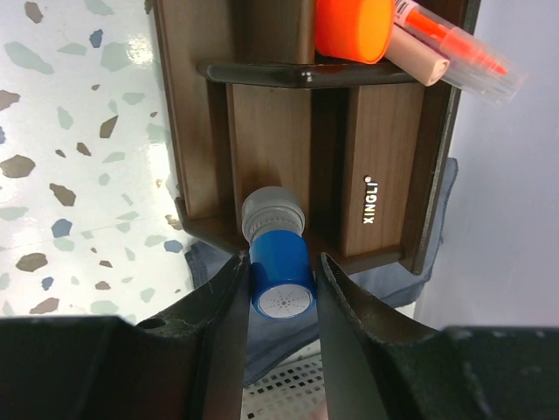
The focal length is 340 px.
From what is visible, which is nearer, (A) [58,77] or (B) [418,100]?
(B) [418,100]

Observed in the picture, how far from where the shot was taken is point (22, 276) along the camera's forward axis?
24.7cm

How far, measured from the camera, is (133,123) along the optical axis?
238 mm

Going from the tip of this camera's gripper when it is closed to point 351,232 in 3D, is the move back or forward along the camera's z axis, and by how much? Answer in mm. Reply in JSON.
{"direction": "forward", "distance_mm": 40}

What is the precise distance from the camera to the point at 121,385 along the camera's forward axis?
0.040 meters

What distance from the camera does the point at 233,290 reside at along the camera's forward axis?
10.0cm

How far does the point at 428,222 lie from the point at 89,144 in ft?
0.731

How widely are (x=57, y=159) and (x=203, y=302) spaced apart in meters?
0.199

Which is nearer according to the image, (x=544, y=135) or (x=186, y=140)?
(x=186, y=140)

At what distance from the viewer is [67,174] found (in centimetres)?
23.3

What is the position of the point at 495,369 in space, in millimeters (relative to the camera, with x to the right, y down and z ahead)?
(19, 14, 31)

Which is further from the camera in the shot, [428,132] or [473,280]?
[473,280]

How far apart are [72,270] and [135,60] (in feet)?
0.533

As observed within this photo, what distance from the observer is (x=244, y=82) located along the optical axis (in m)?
0.155

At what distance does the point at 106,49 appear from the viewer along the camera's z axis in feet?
0.700

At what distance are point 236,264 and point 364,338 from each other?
7.0 cm

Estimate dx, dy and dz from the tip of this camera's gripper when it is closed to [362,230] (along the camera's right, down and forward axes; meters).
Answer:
(0.044, -0.009, 0.042)

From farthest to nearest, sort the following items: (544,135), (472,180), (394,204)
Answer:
(472,180)
(544,135)
(394,204)

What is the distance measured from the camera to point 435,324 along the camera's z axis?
50.7 cm

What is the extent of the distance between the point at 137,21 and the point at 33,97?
0.079 metres

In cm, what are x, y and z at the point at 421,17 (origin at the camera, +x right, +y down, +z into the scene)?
(5.5, -8.1, 13.9)

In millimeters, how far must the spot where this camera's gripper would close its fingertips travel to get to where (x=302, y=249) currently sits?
9

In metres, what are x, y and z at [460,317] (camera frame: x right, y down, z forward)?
(0.237, 0.138, 0.463)

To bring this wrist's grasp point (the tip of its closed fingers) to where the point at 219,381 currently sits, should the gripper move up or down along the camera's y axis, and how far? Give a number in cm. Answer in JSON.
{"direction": "down", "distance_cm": 2.0}

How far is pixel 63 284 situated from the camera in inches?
10.34

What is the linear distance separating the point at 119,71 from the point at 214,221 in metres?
0.115

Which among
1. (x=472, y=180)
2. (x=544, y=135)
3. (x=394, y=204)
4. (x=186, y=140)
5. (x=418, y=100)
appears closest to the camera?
(x=418, y=100)
